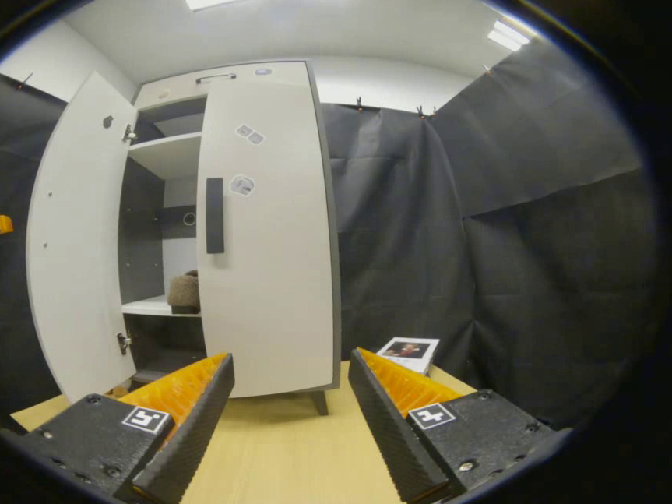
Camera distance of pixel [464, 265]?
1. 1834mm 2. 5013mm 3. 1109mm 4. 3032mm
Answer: 3
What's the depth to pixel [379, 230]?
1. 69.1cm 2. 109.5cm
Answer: 2
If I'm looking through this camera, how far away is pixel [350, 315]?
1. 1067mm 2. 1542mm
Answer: 1
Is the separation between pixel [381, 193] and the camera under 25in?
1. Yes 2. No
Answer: 2
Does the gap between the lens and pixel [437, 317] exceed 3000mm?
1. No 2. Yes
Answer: 1
